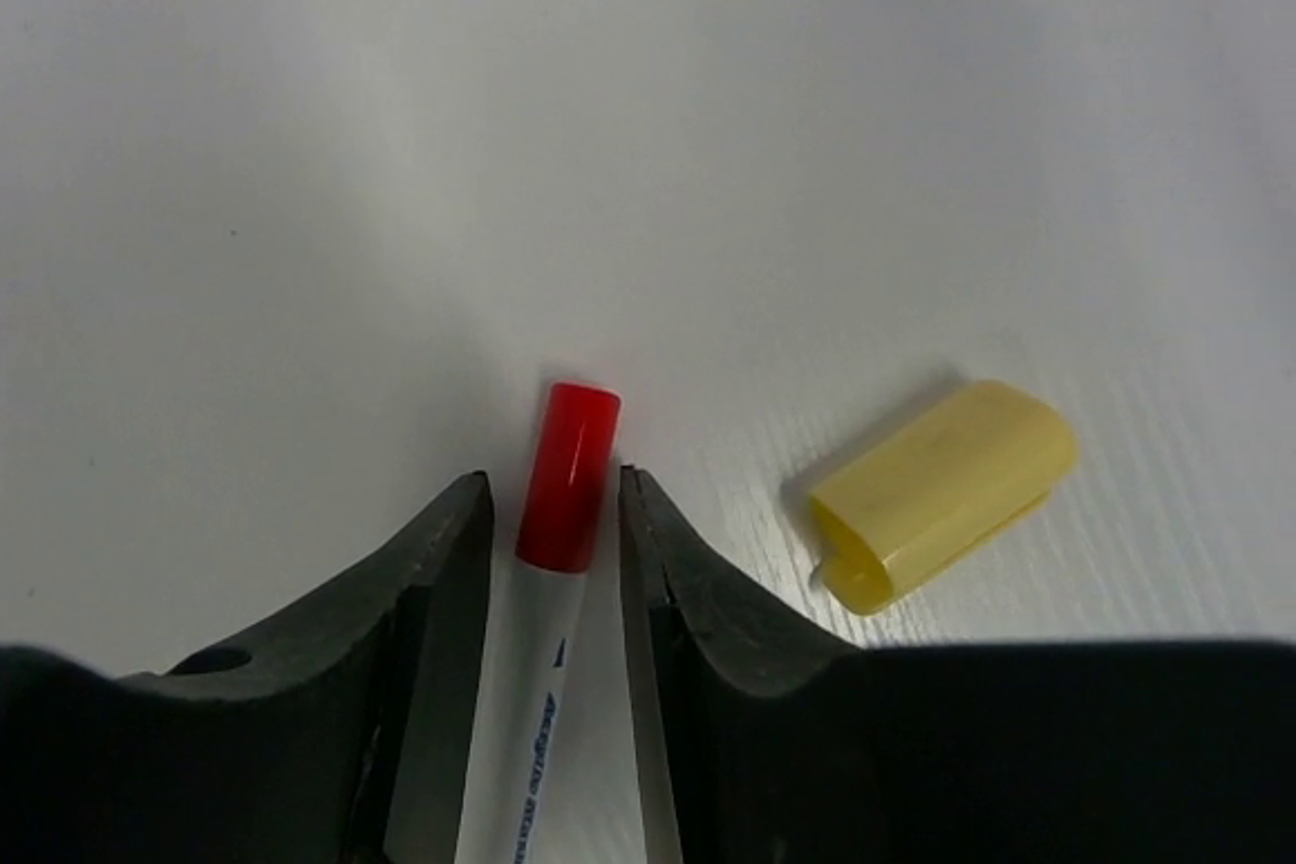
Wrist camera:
Query: camera to the red cap near 567,475 distance pls
[A] 8.0 centimeters
[B] 14.5 centimeters
Result: [B] 14.5 centimeters
Query: Would the yellow cap near 943,491 go between two walls 4 centimeters apart?
[A] No
[B] Yes
Result: [B] Yes
Query: Quick one: depth of the yellow cap near 943,491?
[A] 28.0 centimeters
[B] 6.7 centimeters
[C] 13.7 centimeters
Result: [C] 13.7 centimeters
